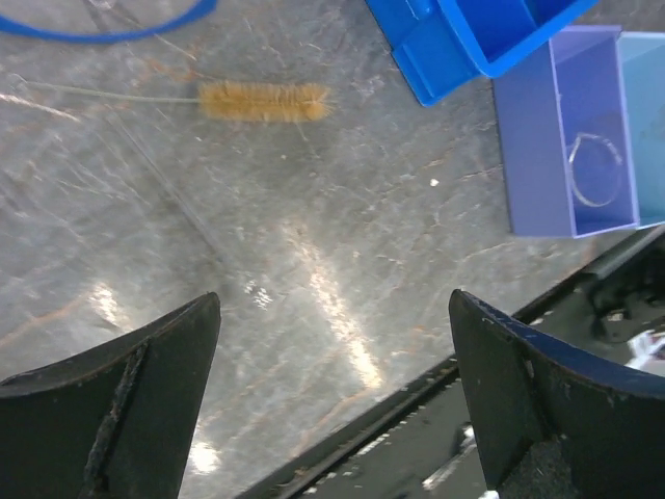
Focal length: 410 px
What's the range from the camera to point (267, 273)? I'd say 31 centimetres.
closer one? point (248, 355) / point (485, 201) It looks like point (248, 355) is nearer.
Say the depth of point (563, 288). 42 centimetres.
